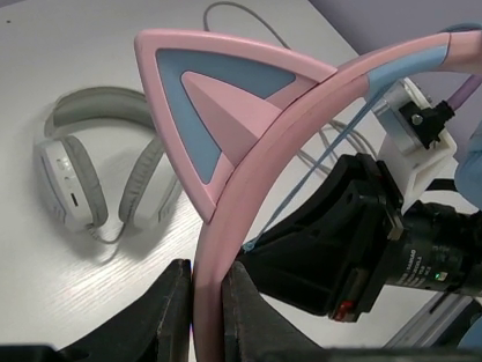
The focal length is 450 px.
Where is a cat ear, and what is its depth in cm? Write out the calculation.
Location: (217, 88)
Edge pixels: (140, 35), (260, 136)
Size in the image = sqrt((260 - 140)**2 + (136 - 35)**2) = 157 px
True size ~ 3.9 cm
Depth = focal length * true size / size in the image = 450 * 3.9 / 157 = 11.2 cm
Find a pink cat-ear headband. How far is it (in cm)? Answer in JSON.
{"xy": [238, 103], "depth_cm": 11.6}
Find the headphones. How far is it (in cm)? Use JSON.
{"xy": [74, 198], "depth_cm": 47.6}
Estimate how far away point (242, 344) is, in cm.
8.0
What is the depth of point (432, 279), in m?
0.294
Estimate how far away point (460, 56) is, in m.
0.118
